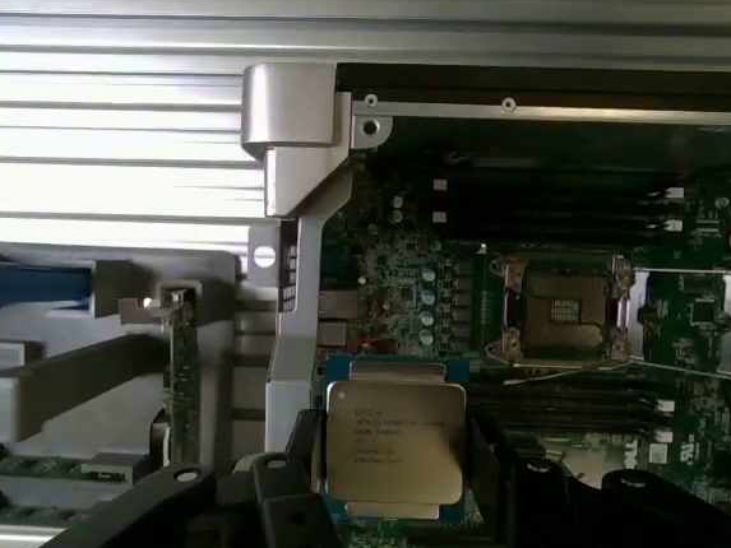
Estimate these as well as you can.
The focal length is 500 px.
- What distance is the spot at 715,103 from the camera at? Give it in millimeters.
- 183 mm
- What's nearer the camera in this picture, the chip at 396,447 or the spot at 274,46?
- the chip at 396,447
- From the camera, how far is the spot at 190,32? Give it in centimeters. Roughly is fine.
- 35 cm
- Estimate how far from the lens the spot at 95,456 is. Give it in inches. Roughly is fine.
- 14 in
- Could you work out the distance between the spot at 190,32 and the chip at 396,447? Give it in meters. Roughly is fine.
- 0.34 m
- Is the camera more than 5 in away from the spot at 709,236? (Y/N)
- Y
